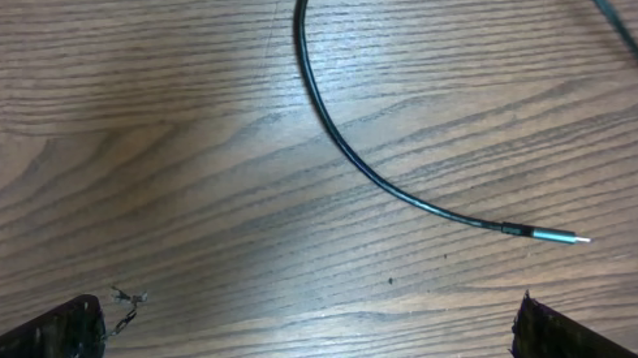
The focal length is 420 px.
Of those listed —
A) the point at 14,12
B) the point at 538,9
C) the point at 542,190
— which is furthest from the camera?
the point at 542,190

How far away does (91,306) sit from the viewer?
9.0cm

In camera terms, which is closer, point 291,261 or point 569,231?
point 291,261

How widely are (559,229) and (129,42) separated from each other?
276mm

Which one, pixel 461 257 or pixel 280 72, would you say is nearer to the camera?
pixel 280 72

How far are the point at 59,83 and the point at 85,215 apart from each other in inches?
2.75

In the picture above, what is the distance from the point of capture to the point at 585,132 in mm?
260

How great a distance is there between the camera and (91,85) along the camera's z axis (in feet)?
0.70

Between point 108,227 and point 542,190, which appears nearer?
point 108,227

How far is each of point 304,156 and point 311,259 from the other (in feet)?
0.20

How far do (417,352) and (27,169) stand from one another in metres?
0.25

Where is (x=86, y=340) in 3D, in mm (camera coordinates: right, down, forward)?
(-48, 34, 88)

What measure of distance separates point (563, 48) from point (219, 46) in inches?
7.82

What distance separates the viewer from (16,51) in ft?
0.68

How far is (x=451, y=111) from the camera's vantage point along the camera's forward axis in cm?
24.5

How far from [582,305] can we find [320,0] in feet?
0.85

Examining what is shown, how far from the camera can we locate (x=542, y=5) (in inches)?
9.50

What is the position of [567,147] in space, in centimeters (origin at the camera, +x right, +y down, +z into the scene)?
(15.3, -1.9, 26.0)

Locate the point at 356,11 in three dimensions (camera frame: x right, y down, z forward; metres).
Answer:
(0.020, -0.091, 0.227)

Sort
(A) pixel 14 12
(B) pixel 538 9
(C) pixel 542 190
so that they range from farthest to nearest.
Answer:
(C) pixel 542 190
(B) pixel 538 9
(A) pixel 14 12

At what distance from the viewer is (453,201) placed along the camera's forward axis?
0.26m

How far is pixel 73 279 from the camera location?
9.09 inches

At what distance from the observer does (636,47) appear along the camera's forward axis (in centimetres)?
25.4
